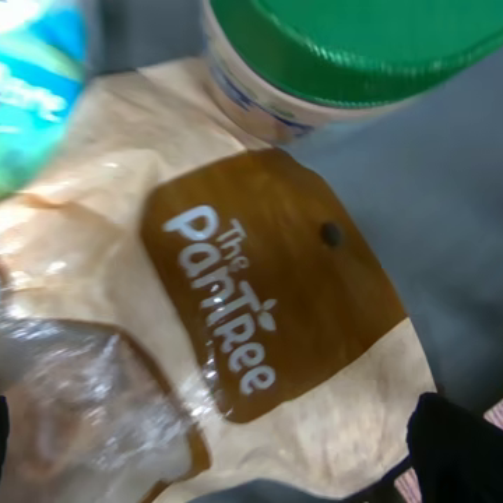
[request] gripper goes 100 mm forward, fingertips short of the brown packet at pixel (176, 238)?
[A] Yes
[B] No
[reply] [B] No
[request] Is the lateral offset of the brown packet from the gripper's approach axis at most 40 mm?
[A] Yes
[B] No
[reply] [A] Yes
